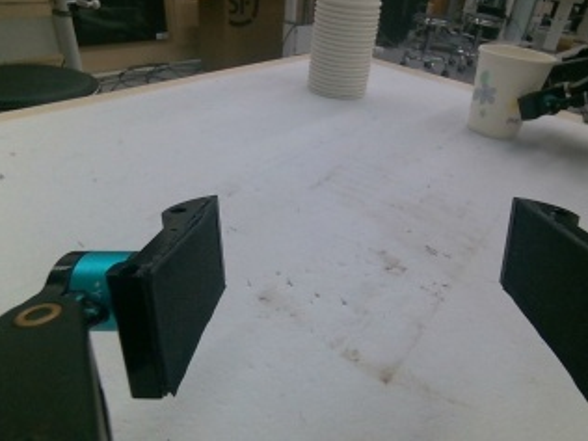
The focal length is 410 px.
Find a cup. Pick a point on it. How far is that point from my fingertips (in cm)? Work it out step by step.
Where the fingertips would meet: pixel (362, 244), depth ≈ 11.4 cm
Cup: pixel (512, 69), depth ≈ 37.5 cm
Ahead = object depth - fingertip depth = 37.5 - 11.4 = 26.1 cm
Right of the fingertips ≈ 16.3 cm
Down from the fingertips ≈ -14.6 cm
Straight-line distance = sqrt(ahead^2 + right^2 + down^2) = sqrt(26.1^2 + 16.3^2 + (-14.6)^2) = 34.1 cm
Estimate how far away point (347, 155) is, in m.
0.346
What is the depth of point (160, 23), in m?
2.555
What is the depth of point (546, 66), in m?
0.371
